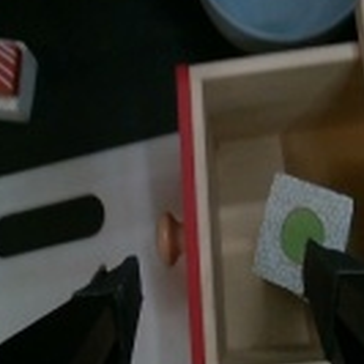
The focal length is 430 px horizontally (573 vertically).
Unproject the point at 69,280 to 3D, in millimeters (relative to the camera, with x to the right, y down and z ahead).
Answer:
(-80, 53, 308)

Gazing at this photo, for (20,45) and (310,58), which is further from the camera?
(20,45)

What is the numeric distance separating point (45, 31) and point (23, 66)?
0.04m

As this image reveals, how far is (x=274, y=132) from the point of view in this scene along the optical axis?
30.3 centimetres

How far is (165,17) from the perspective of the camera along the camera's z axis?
0.34 meters

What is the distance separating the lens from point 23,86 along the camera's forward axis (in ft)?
1.07

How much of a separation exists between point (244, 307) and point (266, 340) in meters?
0.02

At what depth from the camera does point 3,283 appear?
1.024ft

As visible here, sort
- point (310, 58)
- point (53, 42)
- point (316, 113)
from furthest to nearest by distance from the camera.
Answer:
point (53, 42) > point (316, 113) > point (310, 58)

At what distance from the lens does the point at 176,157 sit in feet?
1.04

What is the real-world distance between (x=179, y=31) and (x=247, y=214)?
4.72 inches

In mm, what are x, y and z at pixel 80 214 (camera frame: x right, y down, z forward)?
(-74, 18, 316)

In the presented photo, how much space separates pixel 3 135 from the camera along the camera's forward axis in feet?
1.10

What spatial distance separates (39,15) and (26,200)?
113 mm

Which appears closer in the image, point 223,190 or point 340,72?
point 340,72

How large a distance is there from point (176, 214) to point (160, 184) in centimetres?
2.1

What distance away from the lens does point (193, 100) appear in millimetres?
223

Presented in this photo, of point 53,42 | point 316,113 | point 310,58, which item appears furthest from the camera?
point 53,42

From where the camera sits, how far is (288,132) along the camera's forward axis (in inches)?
12.02

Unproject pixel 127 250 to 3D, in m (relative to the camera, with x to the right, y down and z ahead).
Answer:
(-0.039, 0.037, 0.308)

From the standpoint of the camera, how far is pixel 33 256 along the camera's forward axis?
1.030 ft

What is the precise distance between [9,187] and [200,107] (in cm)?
17.6
